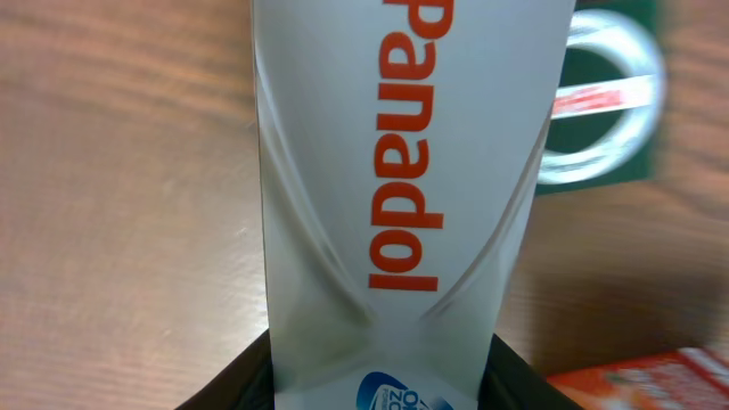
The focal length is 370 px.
distance from camera to the surface at (43, 328) - 0.170 meters
the surface at (689, 212) distance to camera - 0.166 meters
viewer distance to the surface at (93, 387) - 0.179 meters
the surface at (614, 56) z distance from camera - 0.125 meters
spatial distance the surface at (39, 195) to the surface at (594, 27) - 0.225 meters
